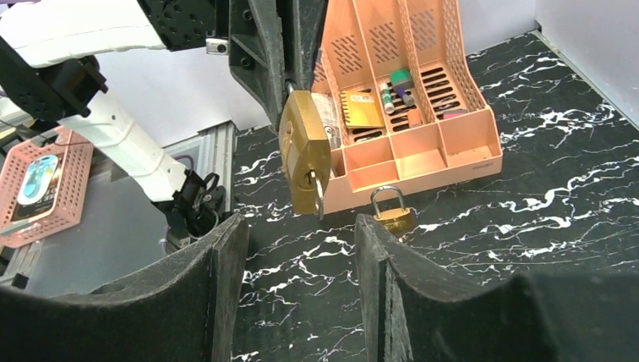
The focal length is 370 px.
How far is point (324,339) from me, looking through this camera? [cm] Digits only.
52.8
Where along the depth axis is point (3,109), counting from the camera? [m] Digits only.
1.224
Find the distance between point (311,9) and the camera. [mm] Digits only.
203
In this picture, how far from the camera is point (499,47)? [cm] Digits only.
78.7
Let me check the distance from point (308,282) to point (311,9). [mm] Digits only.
467
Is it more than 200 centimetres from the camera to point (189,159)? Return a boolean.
False
